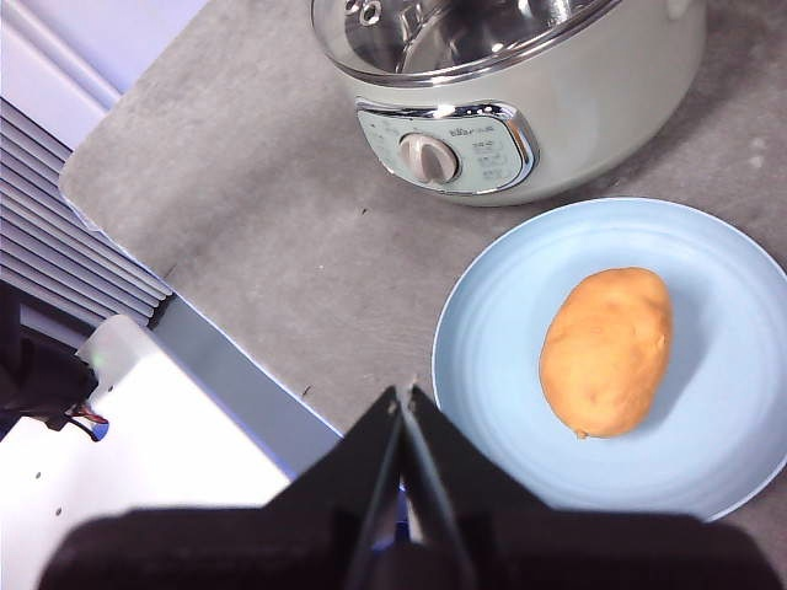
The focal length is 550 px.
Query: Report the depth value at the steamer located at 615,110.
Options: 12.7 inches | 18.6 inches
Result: 12.7 inches
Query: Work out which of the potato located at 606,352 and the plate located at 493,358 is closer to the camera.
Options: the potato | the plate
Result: the potato
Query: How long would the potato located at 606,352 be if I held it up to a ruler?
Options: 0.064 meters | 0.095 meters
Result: 0.095 meters
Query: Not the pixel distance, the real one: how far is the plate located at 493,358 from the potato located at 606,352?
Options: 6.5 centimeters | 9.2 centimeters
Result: 9.2 centimeters
